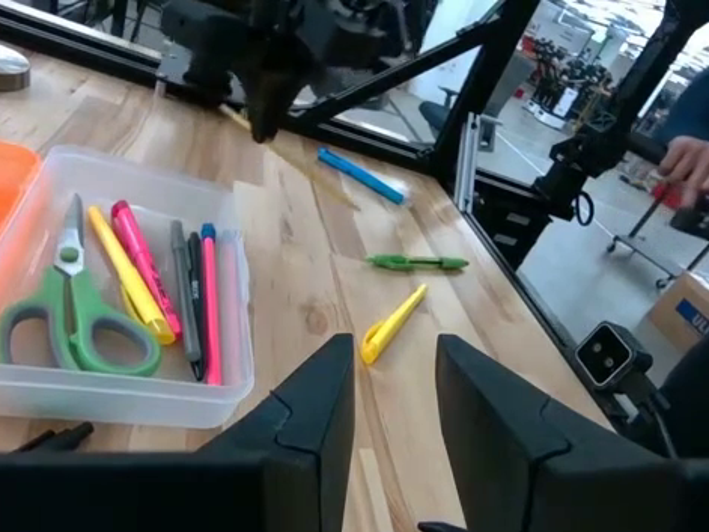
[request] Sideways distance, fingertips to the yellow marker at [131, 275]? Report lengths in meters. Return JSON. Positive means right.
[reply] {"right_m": -0.152}
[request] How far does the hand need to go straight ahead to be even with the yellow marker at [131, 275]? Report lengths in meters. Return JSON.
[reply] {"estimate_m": 0.189}
